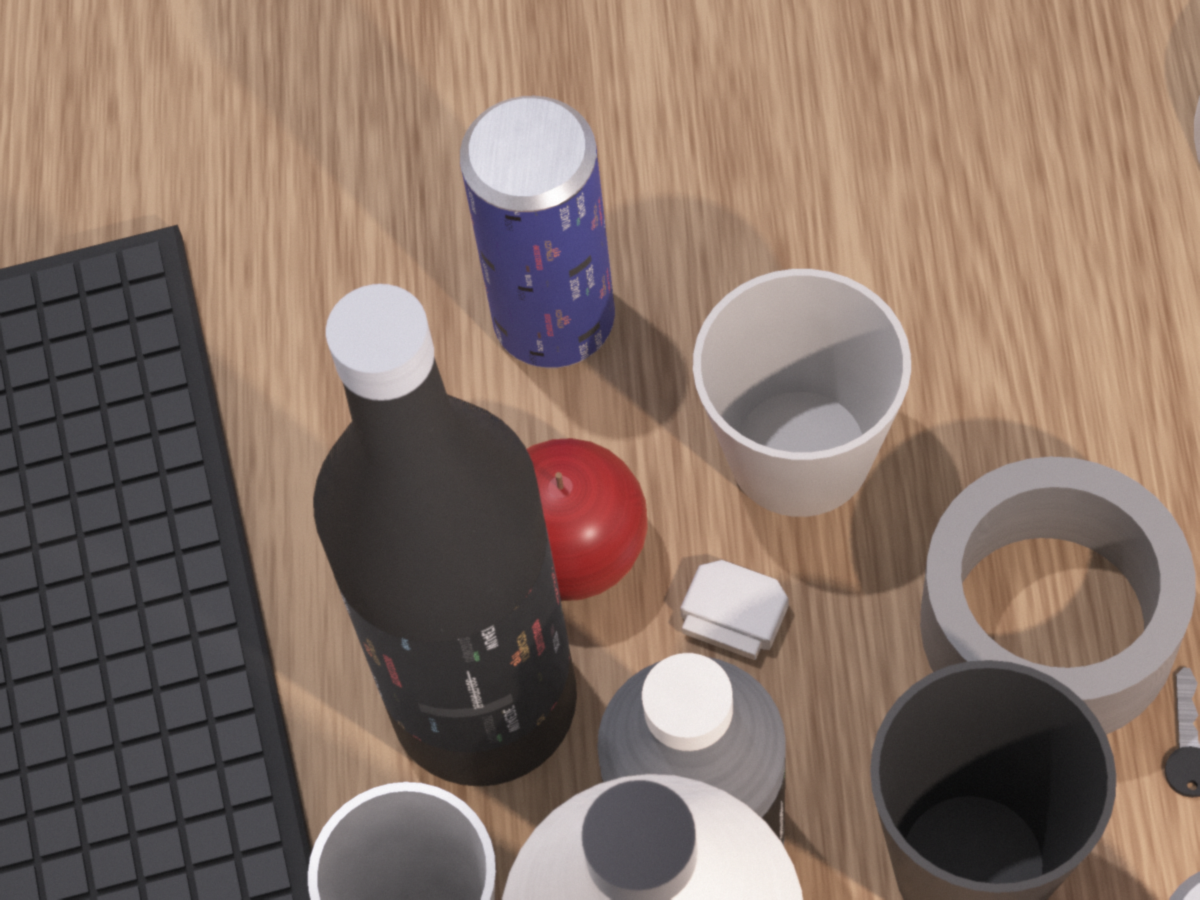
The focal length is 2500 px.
Q1. what depth is the cup at <801, 386> at
A1. 105.0cm

Q2. distance the plug at <733, 608> and the cup at <801, 386>
A2. 10.7cm

Q3. How far off is the plug at <733, 608> from whoever took this picture?
A3. 100.2cm

Q4. What's the distance from my viewpoint to the can at <540, 229>?
A4. 96.6cm

Q5. Checking: how far is the spot at <1155, 609> from my camera right now?
A5. 96.1cm

